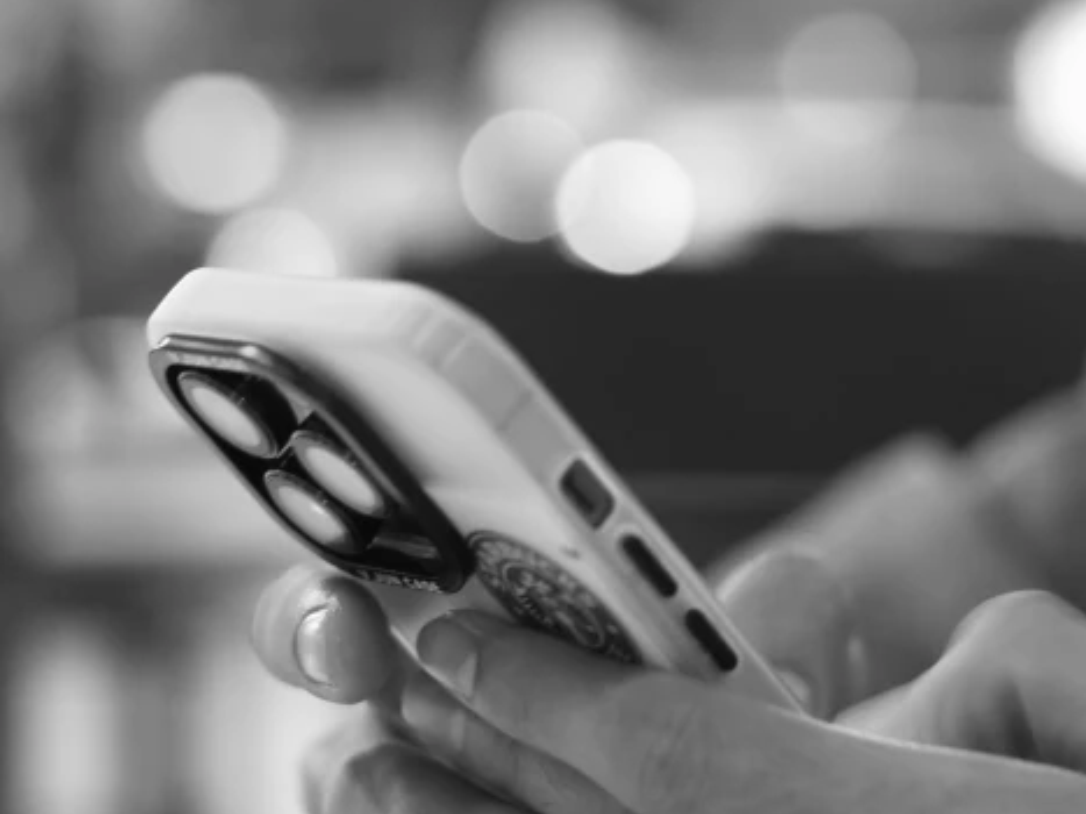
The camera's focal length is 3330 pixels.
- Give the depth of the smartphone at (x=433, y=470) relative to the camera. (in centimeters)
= 51.5
